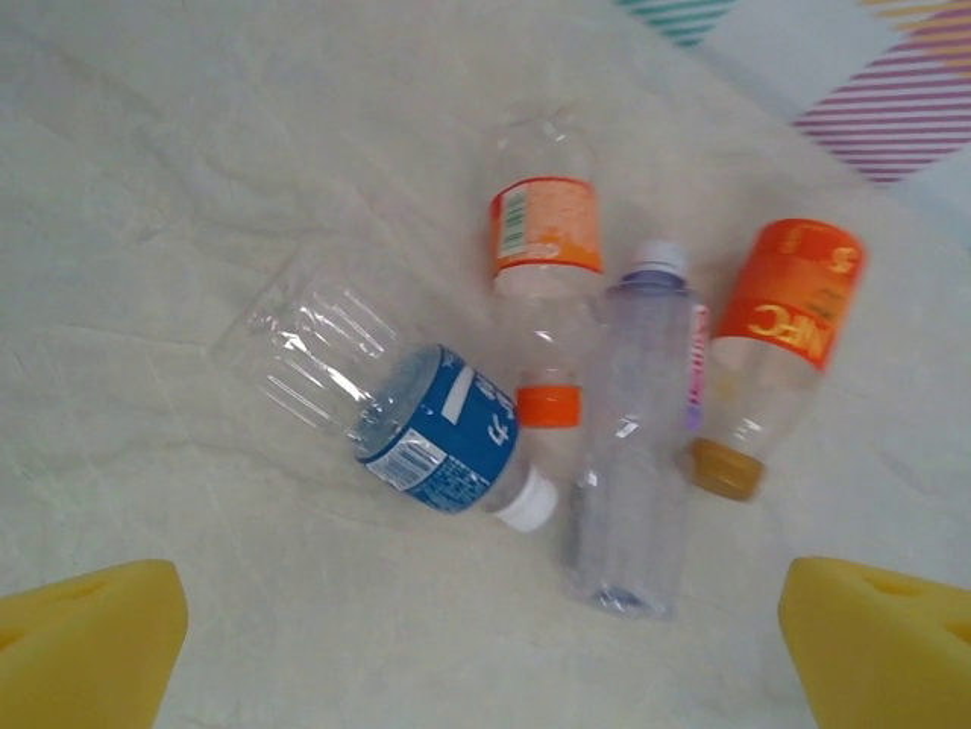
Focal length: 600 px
If we cropped this photo down to only its left half, would the orange NFC bottle at column 789, row 304 still be in it?
=> no
Shifting my gaze from the orange-cap bottle at column 543, row 251 to the orange NFC bottle at column 789, row 304 in this shot, do my eyes move left or right?
=> right
